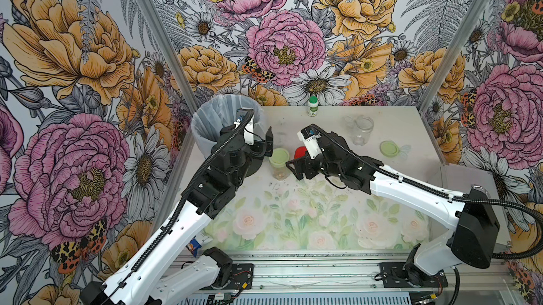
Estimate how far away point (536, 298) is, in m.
0.680
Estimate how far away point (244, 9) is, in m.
0.893
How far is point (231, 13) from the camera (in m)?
0.902
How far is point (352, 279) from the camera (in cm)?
75.9
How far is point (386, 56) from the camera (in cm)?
104.8
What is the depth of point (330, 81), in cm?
115.2
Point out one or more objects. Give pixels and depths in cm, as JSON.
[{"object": "small green-cap white bottle", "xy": [312, 110], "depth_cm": 116.7}, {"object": "blue white small packet", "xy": [193, 245], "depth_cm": 78.6}]
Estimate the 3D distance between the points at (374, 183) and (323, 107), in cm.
76.3
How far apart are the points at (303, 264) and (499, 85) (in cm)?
88.9
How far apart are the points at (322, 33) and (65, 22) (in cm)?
77.8
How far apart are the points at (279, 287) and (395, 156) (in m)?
0.690
